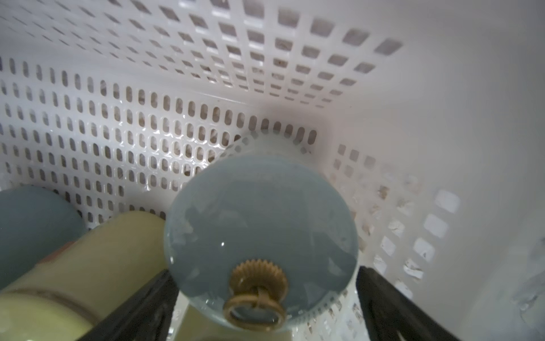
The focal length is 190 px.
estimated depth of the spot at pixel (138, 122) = 15 centimetres
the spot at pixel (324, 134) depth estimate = 15 centimetres
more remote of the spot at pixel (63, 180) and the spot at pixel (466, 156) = the spot at pixel (63, 180)
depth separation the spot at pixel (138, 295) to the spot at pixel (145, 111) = 7 centimetres
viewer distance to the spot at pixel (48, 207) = 16 centimetres
